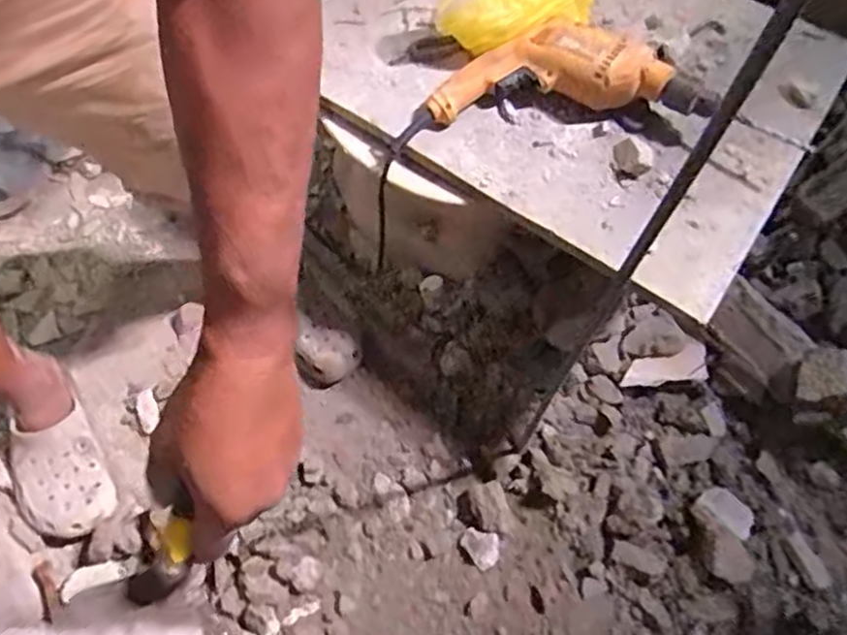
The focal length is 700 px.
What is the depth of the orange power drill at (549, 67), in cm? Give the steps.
Endpoints: (398, 135), (717, 98)
Actual size ~ 37.2 cm
Apparent size = sqrt((717 - 398)**2 + (135 - 98)**2) = 321 px
Depth = focal length * actual size / apparent size = 700 * 37.2 / 321 = 81.1 cm
